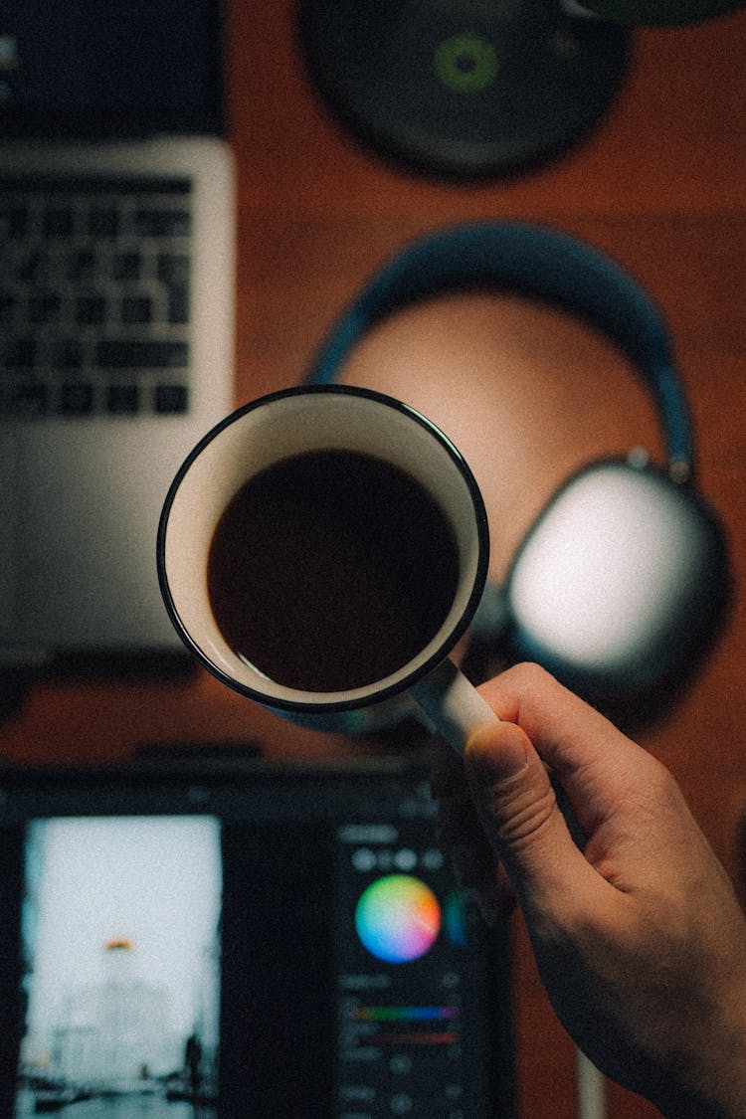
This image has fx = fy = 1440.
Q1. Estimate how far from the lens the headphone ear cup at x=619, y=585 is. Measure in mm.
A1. 515

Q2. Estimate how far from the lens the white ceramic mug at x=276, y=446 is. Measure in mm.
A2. 427

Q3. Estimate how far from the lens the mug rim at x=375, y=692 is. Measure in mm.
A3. 384

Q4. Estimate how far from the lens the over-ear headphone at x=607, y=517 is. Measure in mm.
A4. 521

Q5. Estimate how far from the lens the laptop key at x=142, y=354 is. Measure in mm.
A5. 535

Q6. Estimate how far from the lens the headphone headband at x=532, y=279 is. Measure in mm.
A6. 557

